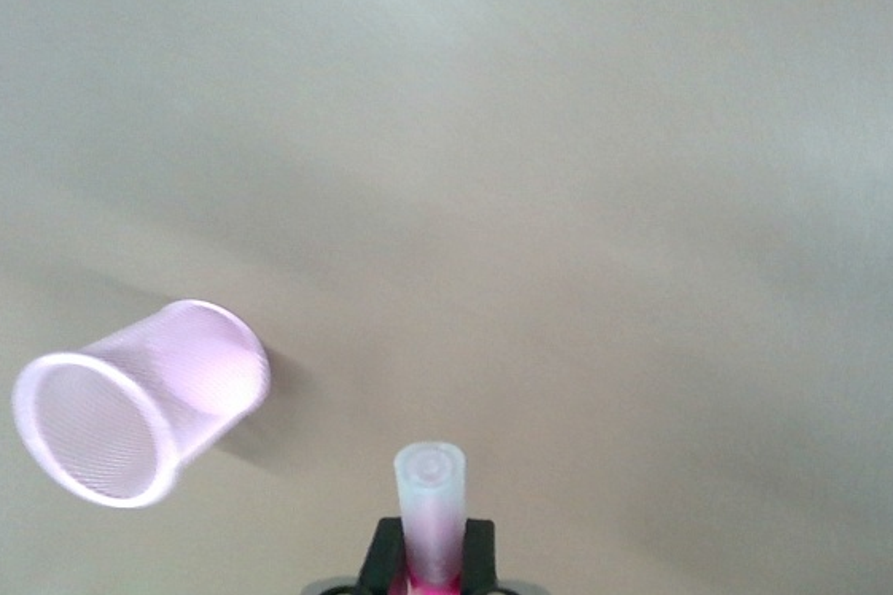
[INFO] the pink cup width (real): 3.2 inches
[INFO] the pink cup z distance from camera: 11.9 inches
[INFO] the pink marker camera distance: 5.7 inches
